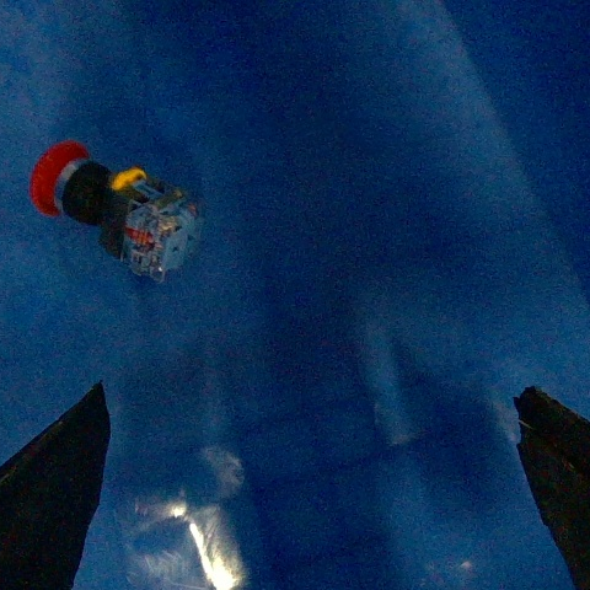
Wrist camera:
Q: pointing line of jaws within 1.1 in of the red button @ column 114, row 212
Write 1 for yes and 0 for no.
A: 0
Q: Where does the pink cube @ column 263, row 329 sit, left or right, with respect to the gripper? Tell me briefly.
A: I don't see any pink cube in this image.
